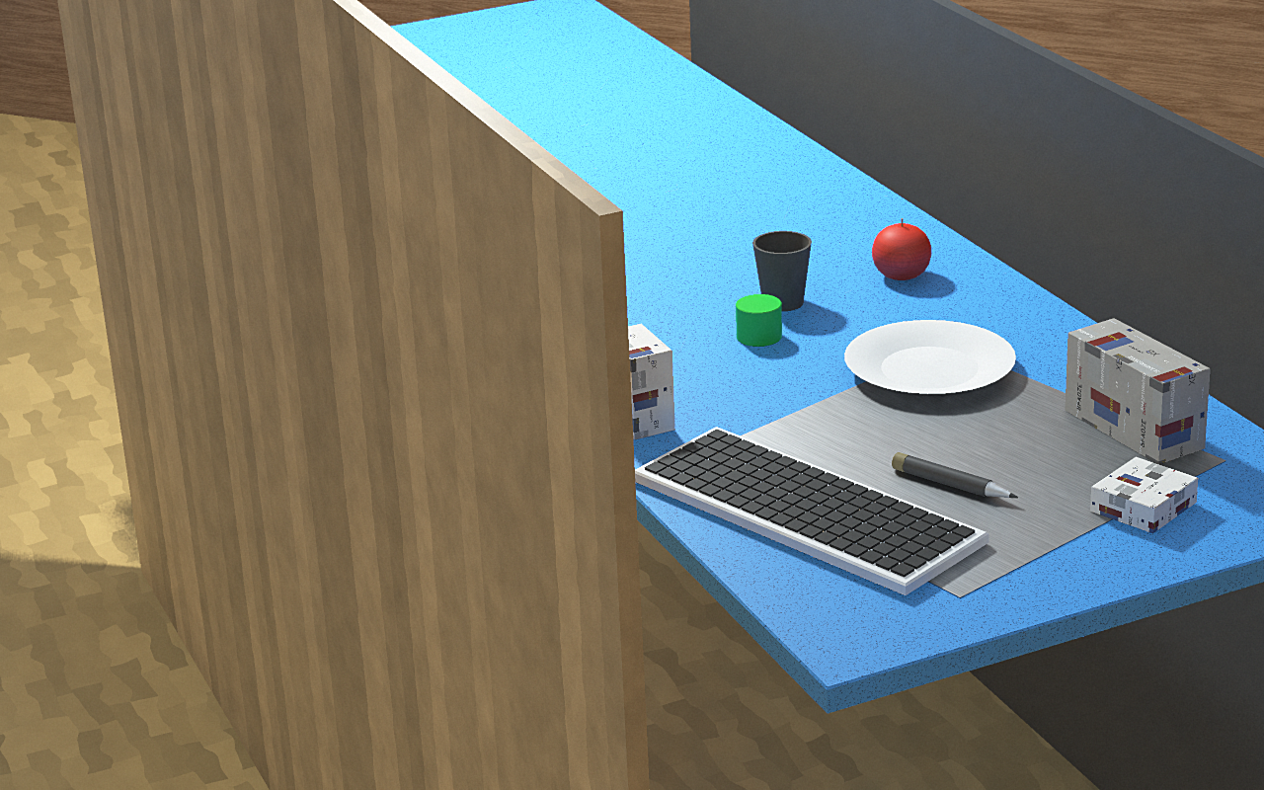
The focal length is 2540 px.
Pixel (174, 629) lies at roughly 4.1 m from the camera.
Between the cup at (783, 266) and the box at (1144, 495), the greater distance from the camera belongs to the cup.
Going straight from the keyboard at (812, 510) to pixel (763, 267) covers 0.5 m.
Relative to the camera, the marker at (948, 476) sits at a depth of 2.6 m.
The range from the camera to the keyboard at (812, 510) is 2.5 m.
